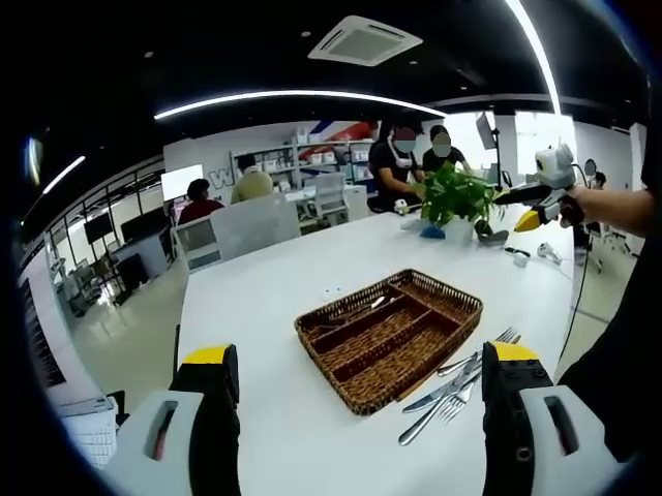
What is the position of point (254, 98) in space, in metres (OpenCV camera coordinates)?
(-2.027, -3.302, 3.416)

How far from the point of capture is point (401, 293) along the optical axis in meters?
0.513

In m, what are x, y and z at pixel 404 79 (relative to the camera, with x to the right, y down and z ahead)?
(1.073, -3.474, 3.184)

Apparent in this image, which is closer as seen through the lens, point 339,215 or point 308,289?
point 308,289

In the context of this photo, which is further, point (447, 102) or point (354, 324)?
point (447, 102)

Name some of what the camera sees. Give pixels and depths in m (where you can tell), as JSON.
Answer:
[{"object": "white table", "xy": [310, 270], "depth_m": 0.773}, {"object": "wicker cutlery tray", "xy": [388, 336]}]

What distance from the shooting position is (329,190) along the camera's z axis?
2.886 metres

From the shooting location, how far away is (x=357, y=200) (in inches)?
126.83

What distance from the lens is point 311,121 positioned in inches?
195.27

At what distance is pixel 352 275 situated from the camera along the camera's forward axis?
70.8 centimetres

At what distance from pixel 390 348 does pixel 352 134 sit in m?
6.294

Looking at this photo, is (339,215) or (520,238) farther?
(339,215)

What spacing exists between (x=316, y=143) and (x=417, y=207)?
4.670 metres

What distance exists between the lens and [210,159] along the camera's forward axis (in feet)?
13.797

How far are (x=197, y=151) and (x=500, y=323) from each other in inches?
239.86

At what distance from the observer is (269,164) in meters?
4.887

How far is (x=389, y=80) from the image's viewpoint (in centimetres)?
326.4

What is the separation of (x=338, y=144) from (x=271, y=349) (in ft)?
19.276
